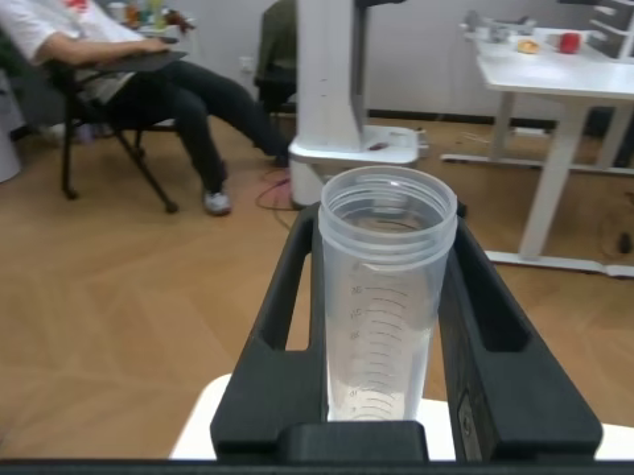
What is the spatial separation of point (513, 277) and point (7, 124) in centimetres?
302.1

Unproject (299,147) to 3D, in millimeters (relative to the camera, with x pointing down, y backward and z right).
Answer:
(-399, -1888, -76)

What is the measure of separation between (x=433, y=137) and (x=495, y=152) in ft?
1.644

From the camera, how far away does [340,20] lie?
5.117 feet

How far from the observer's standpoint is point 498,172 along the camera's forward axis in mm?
2327

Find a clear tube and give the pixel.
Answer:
(386, 304)

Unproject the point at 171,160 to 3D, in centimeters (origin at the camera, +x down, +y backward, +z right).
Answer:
(-44.3, -248.9, -83.1)

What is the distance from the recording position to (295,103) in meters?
2.968

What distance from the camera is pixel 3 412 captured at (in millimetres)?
1201

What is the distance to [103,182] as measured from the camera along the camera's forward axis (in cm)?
228.3

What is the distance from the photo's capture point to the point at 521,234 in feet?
6.011

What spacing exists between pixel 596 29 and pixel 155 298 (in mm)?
1970

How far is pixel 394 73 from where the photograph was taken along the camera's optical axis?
295.6 cm

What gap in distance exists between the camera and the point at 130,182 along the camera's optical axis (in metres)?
2.278

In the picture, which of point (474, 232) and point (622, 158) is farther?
point (622, 158)

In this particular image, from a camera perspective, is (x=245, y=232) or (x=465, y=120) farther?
(x=465, y=120)

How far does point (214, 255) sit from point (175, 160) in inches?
38.75

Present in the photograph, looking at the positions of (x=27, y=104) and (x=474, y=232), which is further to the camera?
(x=27, y=104)
